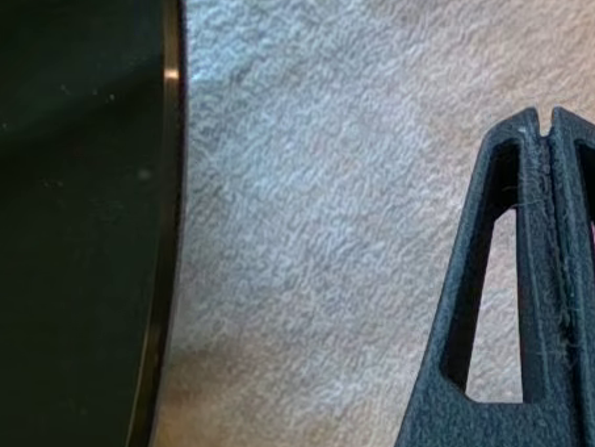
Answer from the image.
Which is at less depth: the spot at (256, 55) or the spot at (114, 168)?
The spot at (114, 168) is closest.
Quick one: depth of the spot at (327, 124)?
Maybe 27.2 in.
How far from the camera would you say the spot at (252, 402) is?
It's 26.9 in away.
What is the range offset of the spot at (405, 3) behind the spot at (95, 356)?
About 17.6 in.
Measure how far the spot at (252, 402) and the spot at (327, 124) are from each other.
roughly 8.8 in
